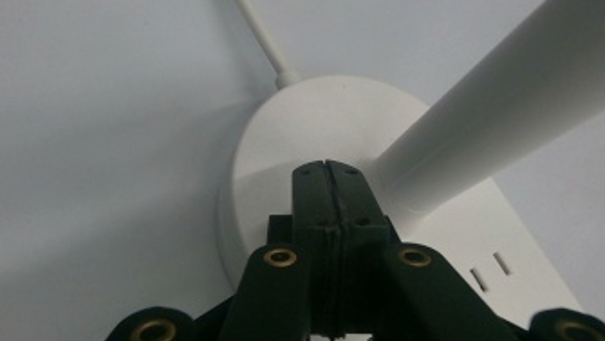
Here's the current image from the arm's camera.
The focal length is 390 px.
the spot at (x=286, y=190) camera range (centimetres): 11.7
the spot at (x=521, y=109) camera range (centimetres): 7.5
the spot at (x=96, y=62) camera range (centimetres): 14.8
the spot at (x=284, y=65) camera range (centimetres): 15.9
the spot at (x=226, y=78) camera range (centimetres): 16.6
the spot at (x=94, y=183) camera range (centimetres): 12.9
